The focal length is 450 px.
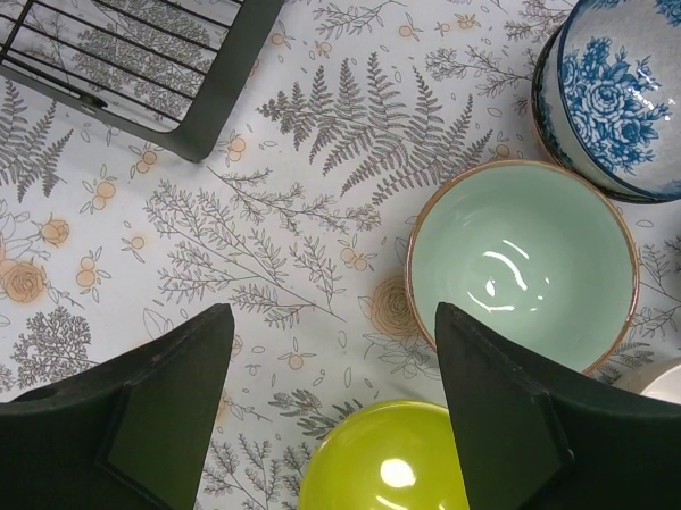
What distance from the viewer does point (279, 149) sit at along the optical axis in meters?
0.299

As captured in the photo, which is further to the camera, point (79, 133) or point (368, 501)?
point (79, 133)

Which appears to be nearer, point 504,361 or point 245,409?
point 504,361

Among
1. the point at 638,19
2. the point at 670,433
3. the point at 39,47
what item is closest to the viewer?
the point at 670,433

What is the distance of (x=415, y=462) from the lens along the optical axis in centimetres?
25.8

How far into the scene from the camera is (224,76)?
0.252 metres

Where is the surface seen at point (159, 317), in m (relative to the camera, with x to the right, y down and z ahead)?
(-0.118, 0.041, 0.290)

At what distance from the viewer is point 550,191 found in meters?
0.239

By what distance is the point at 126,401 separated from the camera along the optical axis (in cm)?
7.5

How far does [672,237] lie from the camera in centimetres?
29.0

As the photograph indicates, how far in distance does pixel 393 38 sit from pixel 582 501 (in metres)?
0.304

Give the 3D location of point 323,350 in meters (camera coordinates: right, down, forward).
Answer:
(-0.011, 0.061, 0.287)

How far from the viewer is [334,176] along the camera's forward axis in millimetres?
297

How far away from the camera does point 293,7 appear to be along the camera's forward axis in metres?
0.308

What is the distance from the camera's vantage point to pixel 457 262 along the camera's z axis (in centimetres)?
26.7

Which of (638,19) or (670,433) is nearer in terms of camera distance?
(670,433)

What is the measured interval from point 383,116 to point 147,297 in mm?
197

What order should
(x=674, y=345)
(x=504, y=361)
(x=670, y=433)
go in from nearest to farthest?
(x=670, y=433)
(x=504, y=361)
(x=674, y=345)

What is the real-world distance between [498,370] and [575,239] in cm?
18.5

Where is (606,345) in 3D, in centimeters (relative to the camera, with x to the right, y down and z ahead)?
(13.5, 4.6, 22.5)

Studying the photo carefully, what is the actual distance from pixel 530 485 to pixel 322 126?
0.855 feet

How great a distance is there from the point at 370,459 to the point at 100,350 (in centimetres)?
18.6

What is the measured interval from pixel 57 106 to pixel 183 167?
0.101m
